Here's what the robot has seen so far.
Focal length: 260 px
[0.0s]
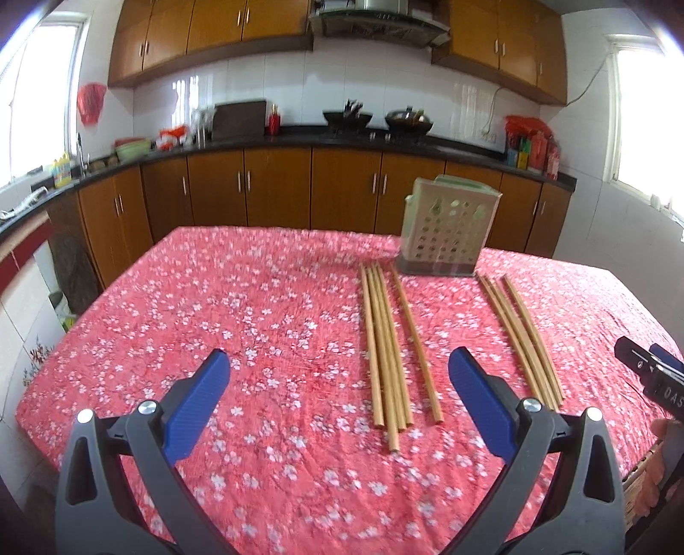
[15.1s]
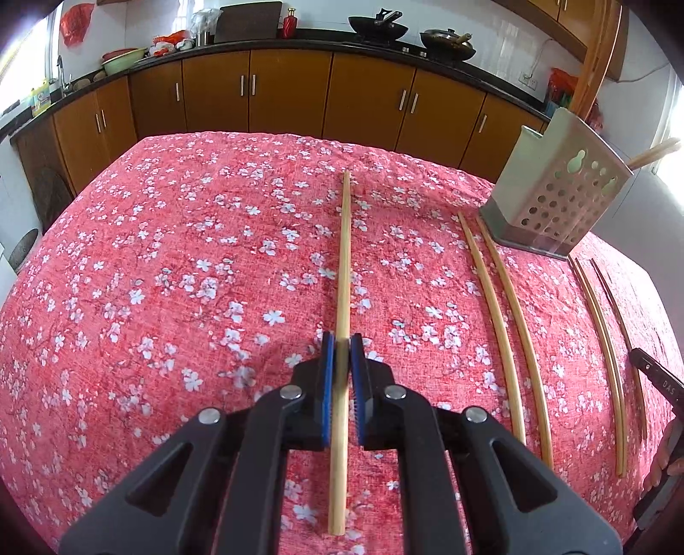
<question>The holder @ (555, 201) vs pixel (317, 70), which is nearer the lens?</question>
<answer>The holder @ (555, 201)</answer>
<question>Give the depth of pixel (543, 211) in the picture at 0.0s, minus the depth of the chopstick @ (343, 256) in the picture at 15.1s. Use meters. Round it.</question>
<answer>1.3 metres</answer>
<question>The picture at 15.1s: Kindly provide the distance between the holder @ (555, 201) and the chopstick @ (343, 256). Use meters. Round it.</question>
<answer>0.2 metres</answer>
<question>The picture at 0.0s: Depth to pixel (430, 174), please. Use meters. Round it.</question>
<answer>1.4 metres</answer>
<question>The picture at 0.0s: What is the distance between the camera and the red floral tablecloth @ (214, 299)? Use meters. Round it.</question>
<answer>0.3 metres</answer>
